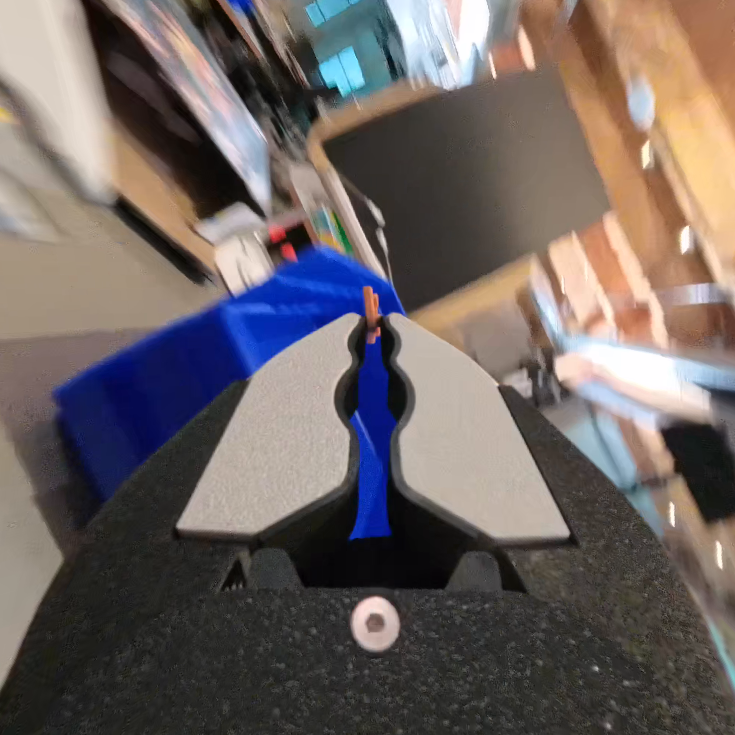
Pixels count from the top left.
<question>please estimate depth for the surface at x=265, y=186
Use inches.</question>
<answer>~20.4 inches.</answer>
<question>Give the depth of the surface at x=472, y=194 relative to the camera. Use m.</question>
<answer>~0.573 meters.</answer>
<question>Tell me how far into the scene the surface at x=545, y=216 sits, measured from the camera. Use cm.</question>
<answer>~60.2 centimeters.</answer>
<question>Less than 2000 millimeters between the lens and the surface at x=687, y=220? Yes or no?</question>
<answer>No.</answer>
